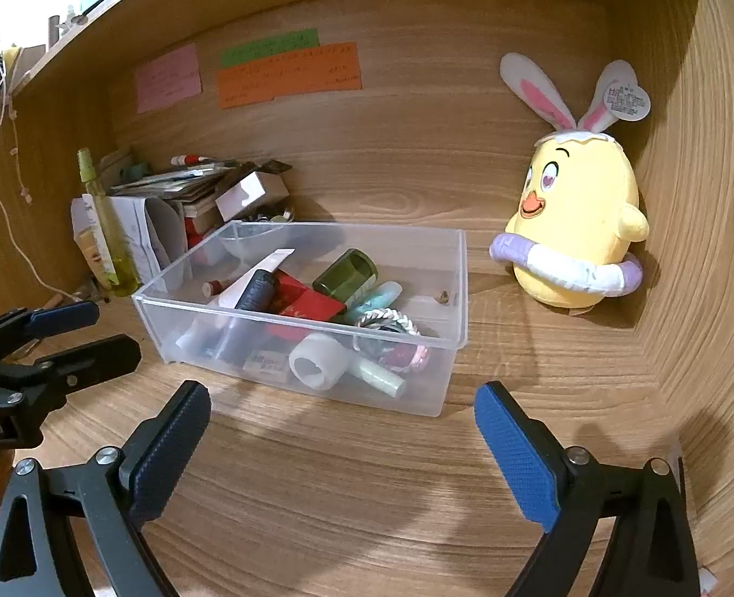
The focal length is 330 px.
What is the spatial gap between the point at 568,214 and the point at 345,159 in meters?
0.280

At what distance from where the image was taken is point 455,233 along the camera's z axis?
11.86 inches

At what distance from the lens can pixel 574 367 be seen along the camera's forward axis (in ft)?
0.793

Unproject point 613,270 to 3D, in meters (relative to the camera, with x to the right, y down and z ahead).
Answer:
(0.203, -0.021, 0.217)

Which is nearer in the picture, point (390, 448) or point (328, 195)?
point (390, 448)

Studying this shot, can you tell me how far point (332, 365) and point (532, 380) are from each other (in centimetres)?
15.8

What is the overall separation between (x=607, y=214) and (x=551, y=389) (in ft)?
0.490

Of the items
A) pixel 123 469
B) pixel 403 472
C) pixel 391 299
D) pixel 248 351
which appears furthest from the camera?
pixel 391 299

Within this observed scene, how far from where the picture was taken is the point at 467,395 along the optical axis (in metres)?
0.233

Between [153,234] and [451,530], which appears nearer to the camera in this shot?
[451,530]

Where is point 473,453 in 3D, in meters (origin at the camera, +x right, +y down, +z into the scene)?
(0.070, 0.100, 0.192)

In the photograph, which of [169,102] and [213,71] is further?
[169,102]

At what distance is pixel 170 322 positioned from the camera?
0.234 meters

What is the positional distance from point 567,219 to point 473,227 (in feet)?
0.582

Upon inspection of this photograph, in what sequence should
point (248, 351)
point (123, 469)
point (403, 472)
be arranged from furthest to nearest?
point (248, 351) > point (403, 472) > point (123, 469)

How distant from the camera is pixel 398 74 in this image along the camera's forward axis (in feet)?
1.077

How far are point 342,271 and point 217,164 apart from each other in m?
0.256

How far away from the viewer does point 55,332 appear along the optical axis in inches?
5.86

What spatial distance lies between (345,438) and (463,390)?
3.68 inches

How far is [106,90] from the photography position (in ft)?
1.232

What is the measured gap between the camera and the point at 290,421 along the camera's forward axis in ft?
0.729

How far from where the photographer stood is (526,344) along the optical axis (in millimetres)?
272

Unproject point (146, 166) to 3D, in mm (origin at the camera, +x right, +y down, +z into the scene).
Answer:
(-376, -229, 449)
